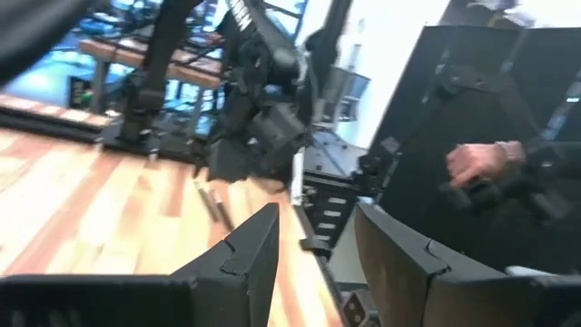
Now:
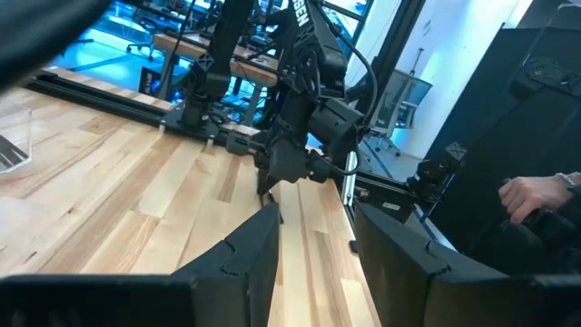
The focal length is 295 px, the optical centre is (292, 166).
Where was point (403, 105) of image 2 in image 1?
[345, 100]
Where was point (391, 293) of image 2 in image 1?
on the gripper
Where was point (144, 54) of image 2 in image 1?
[70, 59]
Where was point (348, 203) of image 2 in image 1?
[296, 204]
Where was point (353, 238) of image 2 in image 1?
[303, 237]
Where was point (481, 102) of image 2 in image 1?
[413, 93]
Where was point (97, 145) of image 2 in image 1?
[23, 172]
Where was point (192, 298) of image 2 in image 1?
on the gripper
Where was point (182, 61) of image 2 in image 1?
[114, 67]
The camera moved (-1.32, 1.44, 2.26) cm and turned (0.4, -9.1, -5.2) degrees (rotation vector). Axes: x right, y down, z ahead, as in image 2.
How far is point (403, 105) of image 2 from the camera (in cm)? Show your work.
In image 1: (345, 100)
Lens distortion: small
Corrected for the turn = (345, 100) rotated by (-0.4, 9.1, 5.2) degrees = (401, 107)
Parallax in x = 401 − 403 = -2 px, too small to triangulate
Depth by eye ≈ 345.6 cm
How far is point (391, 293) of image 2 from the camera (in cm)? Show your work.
In image 1: it moves with the camera, so can't triangulate
Depth by eye ≈ 7.7 cm
